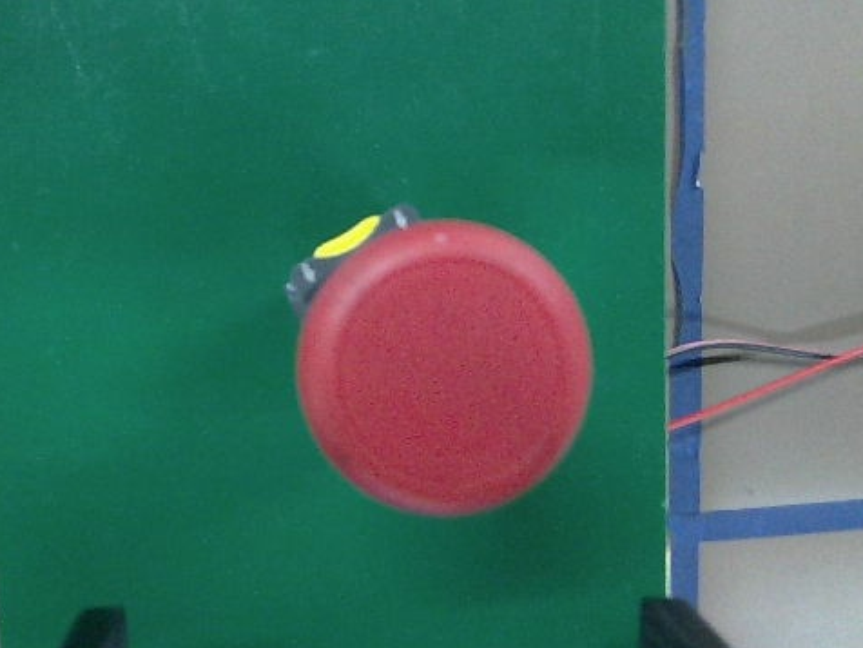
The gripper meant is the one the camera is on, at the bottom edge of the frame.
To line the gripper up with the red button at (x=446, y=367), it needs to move 10 millimetres to the right.
